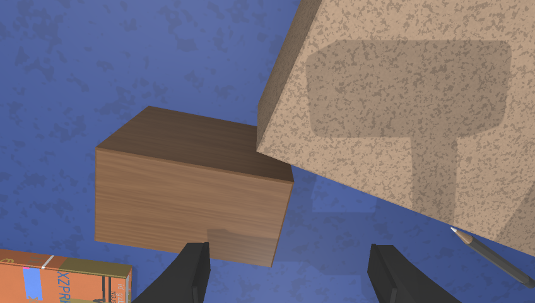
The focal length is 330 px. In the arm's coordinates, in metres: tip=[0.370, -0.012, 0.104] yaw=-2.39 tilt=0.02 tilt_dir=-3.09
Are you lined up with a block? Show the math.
Block: pixel (190, 187)
Where the gripper would land: (279, 169)
Offset right in the picture ≈ -0.040 m
Offset up in the picture ≈ 0.023 m (measured parallel to the ground, though from here the point appears below the landing spot)
Picture right, in the arm's axes = (cos(yaw), sin(yaw)) = (cos(-2.39), sin(-2.39)) = (-0.731, -0.683)
Picture up, in the arm's axes = (-sin(yaw), cos(yaw)) = (0.683, -0.731)
Move = offset right × picture right + offset up × picture up = -0.040 × (-0.731, -0.683) + 0.023 × (0.683, -0.731) = (0.045, 0.011) m
Goal = tip + move = (0.370, -0.012) + (0.045, 0.011) = (0.415, -0.001) m
Length of the move = √(0.045² + 0.011²) = 0.046 m
Lined up (within 0.02 m)? 0.046 ≥ 0.02, so no
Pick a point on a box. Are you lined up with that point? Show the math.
Box: pixel (413, 107)
Where the gripper would land: (279, 169)
Offset right in the picture ≈ 0.042 m
Offset up in the picture ≈ 0.059 m
Picture right, in the arm's axes = (cos(yaw), sin(yaw)) = (cos(-2.39), sin(-2.39)) = (-0.731, -0.683)
Picture up, in the arm's axes = (-sin(yaw), cos(yaw)) = (0.683, -0.731)
Move = offset right × picture right + offset up × picture up = 0.042 × (-0.731, -0.683) + 0.059 × (0.683, -0.731) = (0.010, -0.072) m
Goal = tip + move = (0.370, -0.012) + (0.010, -0.072) = (0.380, -0.084) m
Length of the move = √(0.010² + (-0.072)²) = 0.073 m
Lined up (within 0.02 m)? 0.073 ≥ 0.02, so no
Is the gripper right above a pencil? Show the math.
Pencil: pixel (495, 259)
Where the gripper would land: (279, 169)
Offset right in the picture ≈ 0.151 m
Offset up in the picture ≈ -0.065 m
Picture right, in the arm's axes = (cos(yaw), sin(yaw)) = (cos(-2.39), sin(-2.39)) = (-0.731, -0.683)
Picture up, in the arm's axes = (-sin(yaw), cos(yaw)) = (0.683, -0.731)
Move = offset right × picture right + offset up × picture up = 0.151 × (-0.731, -0.683) + (-0.065) × (0.683, -0.731) = (-0.155, -0.056) m
Goal = tip + move = (0.370, -0.012) + (-0.155, -0.056) = (0.215, -0.068) m
Length of the move = √((-0.155)² + (-0.056)²) = 0.165 m
Lined up (within 0.02 m)? 0.165 ≥ 0.02, so no
